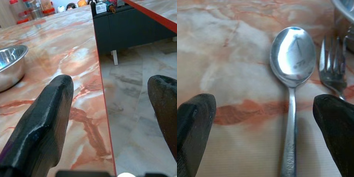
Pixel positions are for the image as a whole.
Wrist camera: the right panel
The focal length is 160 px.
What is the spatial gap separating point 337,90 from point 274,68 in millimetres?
57

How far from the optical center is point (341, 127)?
0.243 ft

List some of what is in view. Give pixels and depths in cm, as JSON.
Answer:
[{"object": "shiny steel spoon", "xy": [293, 73], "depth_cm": 13.4}]

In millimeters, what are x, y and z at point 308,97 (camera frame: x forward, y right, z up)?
(133, 35, -8)

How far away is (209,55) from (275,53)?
6.4cm

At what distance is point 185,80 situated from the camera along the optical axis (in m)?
0.133

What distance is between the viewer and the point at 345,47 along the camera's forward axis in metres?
0.158

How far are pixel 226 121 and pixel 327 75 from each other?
0.316 feet

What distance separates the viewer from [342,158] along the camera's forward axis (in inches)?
2.94

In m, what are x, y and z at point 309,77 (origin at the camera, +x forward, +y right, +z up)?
(0.139, 0.038, 0.010)

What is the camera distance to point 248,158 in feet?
0.341

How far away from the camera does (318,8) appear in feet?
0.690

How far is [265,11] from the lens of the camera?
0.651 feet

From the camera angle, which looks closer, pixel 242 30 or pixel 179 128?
pixel 179 128

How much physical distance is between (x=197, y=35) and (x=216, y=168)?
0.444 ft

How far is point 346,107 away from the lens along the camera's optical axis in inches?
2.95

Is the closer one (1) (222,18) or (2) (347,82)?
(2) (347,82)

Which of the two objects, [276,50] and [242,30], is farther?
[242,30]
